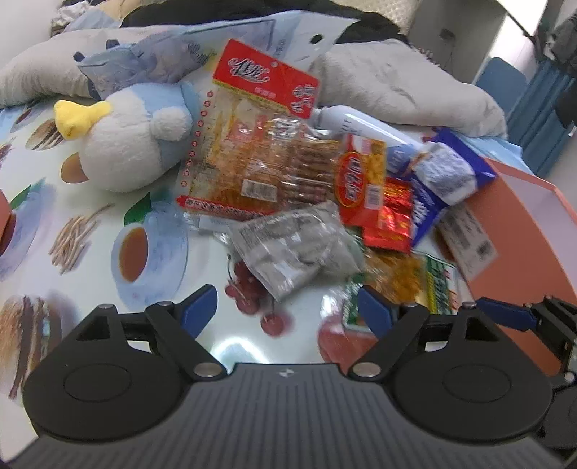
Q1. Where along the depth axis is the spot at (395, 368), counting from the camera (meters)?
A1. Approx. 0.062 meters.

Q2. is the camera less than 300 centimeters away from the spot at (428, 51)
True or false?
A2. True.

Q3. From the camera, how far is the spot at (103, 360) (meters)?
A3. Approx. 0.053 meters.

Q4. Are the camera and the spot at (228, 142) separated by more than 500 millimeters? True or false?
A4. False.

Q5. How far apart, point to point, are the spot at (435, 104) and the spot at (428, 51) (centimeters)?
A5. Approx. 174.4 centimeters.

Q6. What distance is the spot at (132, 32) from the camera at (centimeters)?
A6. Approx. 34.2 centimeters.

